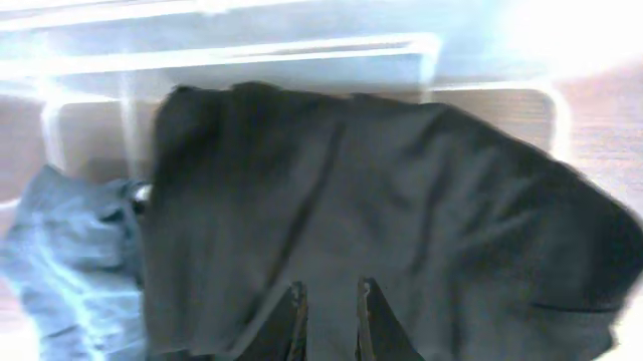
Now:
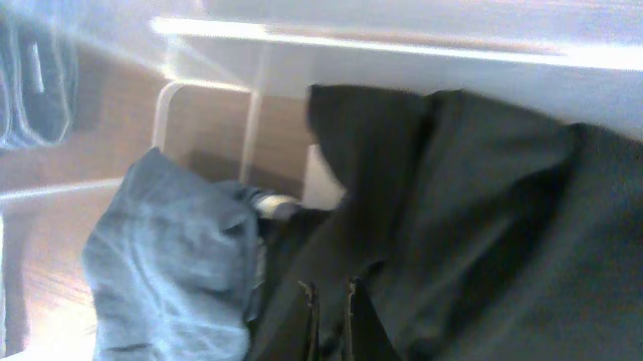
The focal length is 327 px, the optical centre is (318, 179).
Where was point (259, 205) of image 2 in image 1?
[137, 194]
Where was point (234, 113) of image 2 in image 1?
[112, 120]
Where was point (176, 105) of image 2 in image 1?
[63, 121]
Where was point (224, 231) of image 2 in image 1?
[103, 219]
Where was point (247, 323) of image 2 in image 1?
[140, 285]
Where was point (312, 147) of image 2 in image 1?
hidden
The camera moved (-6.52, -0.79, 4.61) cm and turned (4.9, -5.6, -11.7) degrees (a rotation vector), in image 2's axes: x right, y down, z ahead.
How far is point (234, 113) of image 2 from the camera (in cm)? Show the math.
In image 1: (112, 120)
Lens distortion: small
Without the rotation = (112, 120) rotated by (-4.9, 5.6, 11.7) degrees = (169, 116)
Parallax in x = 169 - 234 = -65 px
Pixels from centre = 169 - 318 = -149 px
Depth = (focal length * move right - pixels from centre * move ahead) / parallax = (327 * (-6.52) - (-149) * 4.61) / (-65) = (-2132.04 - (-686.89)) / (-65) = -1445.15 / (-65) = 22.2 cm
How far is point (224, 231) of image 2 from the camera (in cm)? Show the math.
In image 1: (103, 219)
Lens distortion: small
Without the rotation = (103, 219) rotated by (-4.9, 5.6, 11.7) degrees = (138, 205)
Parallax in x = 138 - 224 = -86 px
Pixels from centre = 138 - 318 = -180 px
Depth = (focal length * move right - pixels from centre * move ahead) / parallax = (327 * (-6.52) - (-180) * 4.61) / (-86) = (-2132.04 - (-829.8)) / (-86) = -1302.24 / (-86) = 15.1 cm
